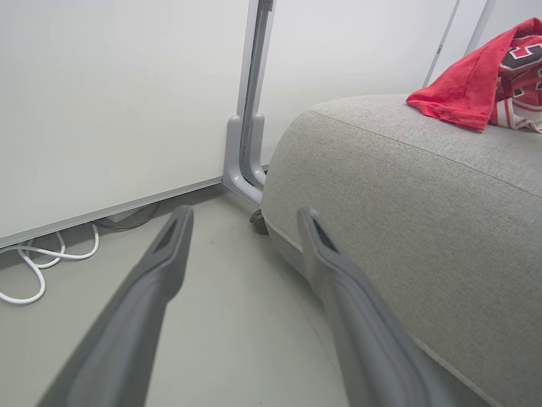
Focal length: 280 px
**Question:** Report the point-to-point distance between the surface at (439,140) and the surface at (30,353). (Unit: metres)
**Answer:** 0.613

**Question:** Now find how far the surface at (255,355) is from the surface at (103,52). (Unit: metres)
**Answer:** 0.527

**Question:** Looking at this photo, what's the depth of the surface at (328,186), in metres?
**Answer:** 0.399

**Question:** Could you estimate how far the surface at (294,324) is from the camera, in metres?
**Answer:** 0.488

**Question:** Assess if the surface at (255,355) is at a larger distance from the camera than the surface at (439,140). (Y/N)
**Answer:** Y

